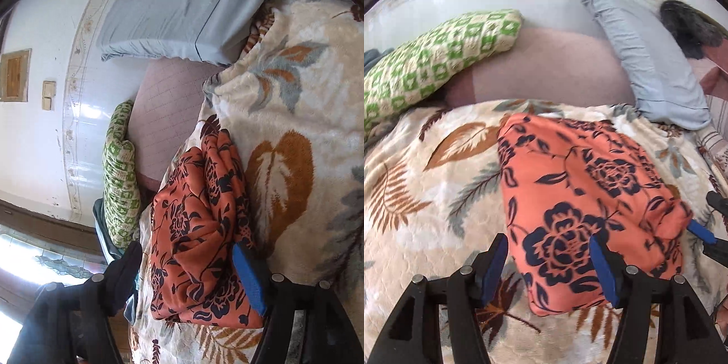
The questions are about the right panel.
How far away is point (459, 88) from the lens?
1.161ft

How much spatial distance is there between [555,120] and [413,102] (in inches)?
13.40

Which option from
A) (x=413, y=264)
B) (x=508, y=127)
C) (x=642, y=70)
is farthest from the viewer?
(x=642, y=70)

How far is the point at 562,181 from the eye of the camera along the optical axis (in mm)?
186

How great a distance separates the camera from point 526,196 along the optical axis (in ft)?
0.581

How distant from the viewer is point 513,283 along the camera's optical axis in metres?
0.165

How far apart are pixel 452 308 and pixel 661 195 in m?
0.253

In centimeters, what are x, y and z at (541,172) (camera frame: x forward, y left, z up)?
(19.3, 0.5, 1.0)

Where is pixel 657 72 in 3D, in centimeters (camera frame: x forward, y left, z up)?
(29.5, -27.3, 28.1)

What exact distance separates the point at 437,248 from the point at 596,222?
0.644 feet

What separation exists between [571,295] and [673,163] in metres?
0.380

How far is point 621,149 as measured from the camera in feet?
0.824

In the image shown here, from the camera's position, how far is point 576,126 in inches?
10.87

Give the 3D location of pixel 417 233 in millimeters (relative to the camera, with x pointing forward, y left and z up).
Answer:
(183, 181, -69)

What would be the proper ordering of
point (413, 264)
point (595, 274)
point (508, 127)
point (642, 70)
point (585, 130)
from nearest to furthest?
1. point (595, 274)
2. point (413, 264)
3. point (508, 127)
4. point (585, 130)
5. point (642, 70)

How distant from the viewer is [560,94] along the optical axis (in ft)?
1.368

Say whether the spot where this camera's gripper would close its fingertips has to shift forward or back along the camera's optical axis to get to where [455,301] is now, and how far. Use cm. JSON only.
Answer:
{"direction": "back", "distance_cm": 7.8}

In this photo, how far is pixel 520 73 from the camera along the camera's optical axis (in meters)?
0.362

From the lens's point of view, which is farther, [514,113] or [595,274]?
[514,113]

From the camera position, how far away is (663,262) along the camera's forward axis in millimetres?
161

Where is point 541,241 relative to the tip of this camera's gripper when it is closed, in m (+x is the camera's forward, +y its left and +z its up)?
(0.018, 0.005, -0.010)

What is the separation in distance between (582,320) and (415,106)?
53.1 centimetres

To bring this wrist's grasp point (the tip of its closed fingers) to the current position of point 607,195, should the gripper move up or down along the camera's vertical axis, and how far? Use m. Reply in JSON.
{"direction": "up", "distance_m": 0.027}

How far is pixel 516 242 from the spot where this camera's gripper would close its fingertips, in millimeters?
41

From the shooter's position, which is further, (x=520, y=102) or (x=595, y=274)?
(x=520, y=102)

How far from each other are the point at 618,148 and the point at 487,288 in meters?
0.255

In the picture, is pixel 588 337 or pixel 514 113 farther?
pixel 514 113
